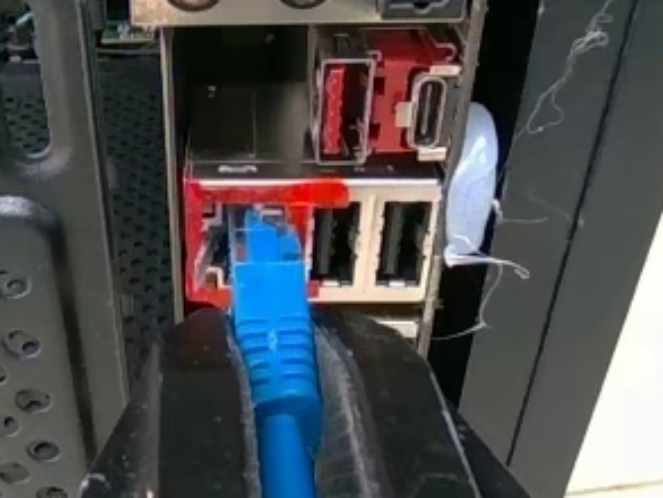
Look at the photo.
### is the surface at (532, 236) more distant from the lens than the surface at (240, 331)
a. No
b. Yes
b

### Note to self: check how much farther the surface at (569, 16) is from the camera than the surface at (193, 496).
a. 7 cm
b. 15 cm
c. 4 cm
d. 2 cm
c

### So how far is the surface at (532, 236) from the surface at (64, 102)?
a. 6 cm
b. 3 cm
a

### What's the distance from my viewpoint to the surface at (256, 306)?
a. 10 cm
b. 24 cm
c. 15 cm
d. 6 cm
a

### Distance of the surface at (64, 102) from the lens?
a. 41 cm
b. 20 cm
c. 10 cm
d. 5 cm
c

